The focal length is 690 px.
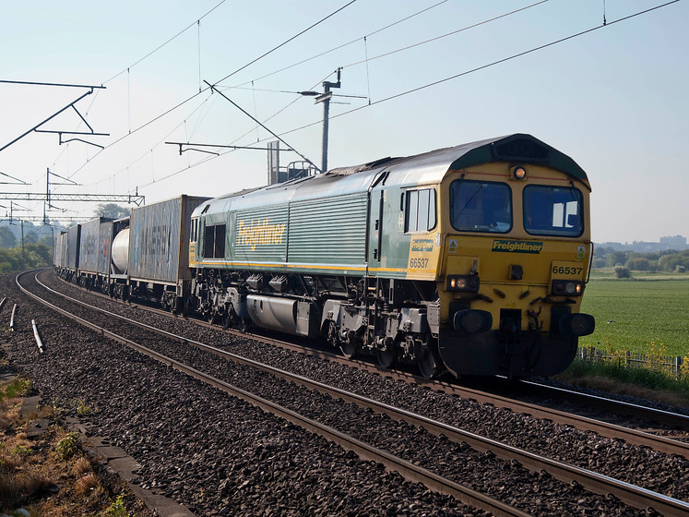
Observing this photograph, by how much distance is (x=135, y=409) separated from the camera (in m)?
10.1

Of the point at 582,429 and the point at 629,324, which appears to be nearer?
the point at 582,429

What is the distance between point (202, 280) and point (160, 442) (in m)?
15.0

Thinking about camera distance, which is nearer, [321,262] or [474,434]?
[474,434]

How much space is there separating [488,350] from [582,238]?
257 centimetres

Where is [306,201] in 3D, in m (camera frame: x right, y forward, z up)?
(-0.85, 15.61, 1.27)

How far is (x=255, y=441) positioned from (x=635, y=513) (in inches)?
163

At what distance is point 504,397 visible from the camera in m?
10.6

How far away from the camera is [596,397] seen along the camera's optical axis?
33.1 feet

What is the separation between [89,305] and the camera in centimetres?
3055

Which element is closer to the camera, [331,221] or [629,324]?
[331,221]

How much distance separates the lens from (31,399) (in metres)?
11.5

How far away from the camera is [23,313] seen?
26241 millimetres

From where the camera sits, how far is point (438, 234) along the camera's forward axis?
10695mm

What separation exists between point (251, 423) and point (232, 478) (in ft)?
6.98

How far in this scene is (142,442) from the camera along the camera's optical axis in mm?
8482

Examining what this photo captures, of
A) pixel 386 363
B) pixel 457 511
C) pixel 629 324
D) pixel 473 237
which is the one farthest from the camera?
pixel 629 324

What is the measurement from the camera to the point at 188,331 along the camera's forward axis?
20.4 m

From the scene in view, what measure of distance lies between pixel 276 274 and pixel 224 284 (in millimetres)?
4079

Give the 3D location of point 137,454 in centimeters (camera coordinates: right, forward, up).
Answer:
(-237, 801, -225)

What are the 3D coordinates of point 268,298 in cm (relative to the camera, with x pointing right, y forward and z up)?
(-193, 1775, -102)

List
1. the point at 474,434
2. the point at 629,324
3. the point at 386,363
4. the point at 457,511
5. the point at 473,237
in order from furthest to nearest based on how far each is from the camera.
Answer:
the point at 629,324 → the point at 386,363 → the point at 473,237 → the point at 474,434 → the point at 457,511

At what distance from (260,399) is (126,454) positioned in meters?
2.68
